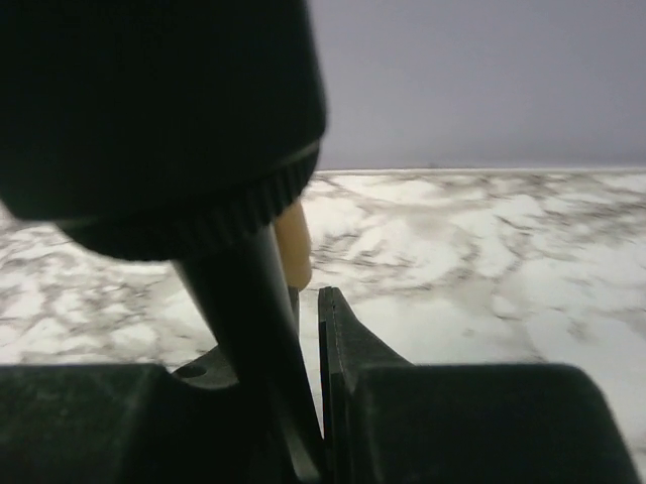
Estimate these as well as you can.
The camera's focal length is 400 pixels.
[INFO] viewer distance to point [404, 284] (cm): 33
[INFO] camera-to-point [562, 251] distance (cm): 33
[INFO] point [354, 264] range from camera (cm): 35
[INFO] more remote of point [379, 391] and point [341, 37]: point [341, 37]
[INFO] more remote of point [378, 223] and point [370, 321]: point [378, 223]
